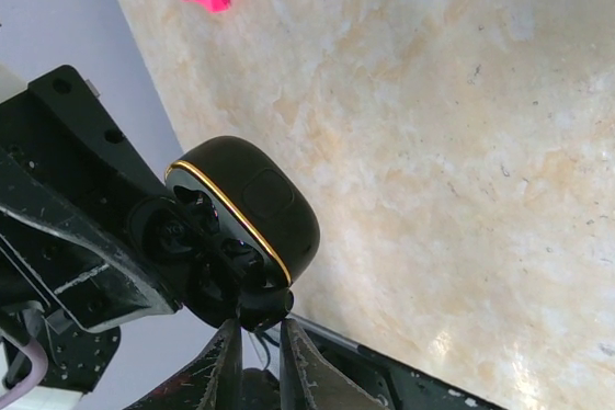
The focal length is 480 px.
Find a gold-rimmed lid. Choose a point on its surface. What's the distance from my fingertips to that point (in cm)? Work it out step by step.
Where the fingertips would meet: pixel (261, 325), depth ≈ 14.9 cm
Gold-rimmed lid: pixel (248, 213), depth ≈ 14.1 cm
Ahead = object depth - fingertip depth = 14.1 - 14.9 = -0.8 cm
Right of the fingertips ≈ -0.4 cm
Down from the fingertips ≈ -3.4 cm
Straight-line distance = sqrt(ahead^2 + right^2 + down^2) = sqrt((-0.8)^2 + (-0.4)^2 + (-3.4)^2) = 3.5 cm
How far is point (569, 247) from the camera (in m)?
0.234
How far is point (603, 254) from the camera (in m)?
0.220
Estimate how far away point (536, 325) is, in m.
0.275
